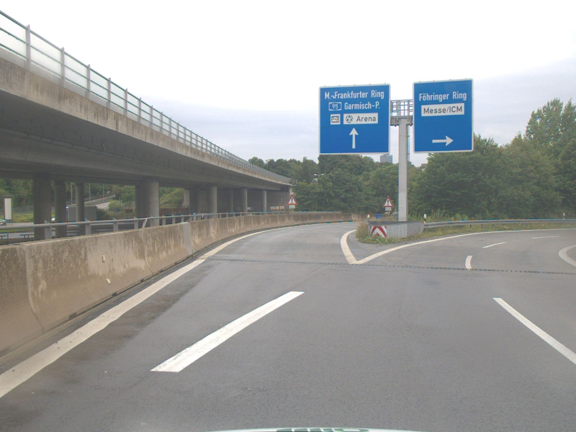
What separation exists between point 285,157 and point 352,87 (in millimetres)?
6229

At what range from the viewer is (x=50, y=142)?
20761 mm

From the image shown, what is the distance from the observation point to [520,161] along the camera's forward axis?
53.9m

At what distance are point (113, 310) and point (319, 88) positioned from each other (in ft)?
104

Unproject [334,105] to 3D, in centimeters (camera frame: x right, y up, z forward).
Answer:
(309, 704, 3873)

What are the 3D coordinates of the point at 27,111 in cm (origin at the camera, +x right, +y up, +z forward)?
(-755, 287, 1687)

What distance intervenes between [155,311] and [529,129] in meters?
77.2

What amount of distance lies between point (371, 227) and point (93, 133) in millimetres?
14363

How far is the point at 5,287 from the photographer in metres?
6.19

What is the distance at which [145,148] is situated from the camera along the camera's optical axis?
31.7 meters

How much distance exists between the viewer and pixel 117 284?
33.1 ft

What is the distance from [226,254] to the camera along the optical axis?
20508 millimetres

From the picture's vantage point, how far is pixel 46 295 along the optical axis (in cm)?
728

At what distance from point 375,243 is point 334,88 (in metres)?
13.0

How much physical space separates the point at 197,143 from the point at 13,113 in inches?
991

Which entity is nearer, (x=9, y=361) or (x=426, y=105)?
(x=9, y=361)

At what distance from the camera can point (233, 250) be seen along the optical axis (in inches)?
885

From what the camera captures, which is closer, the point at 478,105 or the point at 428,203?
the point at 478,105

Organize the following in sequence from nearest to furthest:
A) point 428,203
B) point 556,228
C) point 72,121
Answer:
point 72,121 → point 556,228 → point 428,203

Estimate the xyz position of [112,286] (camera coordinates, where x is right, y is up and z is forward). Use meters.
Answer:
(-2.92, -1.12, 9.72)

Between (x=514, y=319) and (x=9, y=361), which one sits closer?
(x=9, y=361)

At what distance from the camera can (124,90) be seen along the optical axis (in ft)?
76.6

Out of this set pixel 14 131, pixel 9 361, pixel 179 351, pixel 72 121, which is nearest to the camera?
pixel 9 361
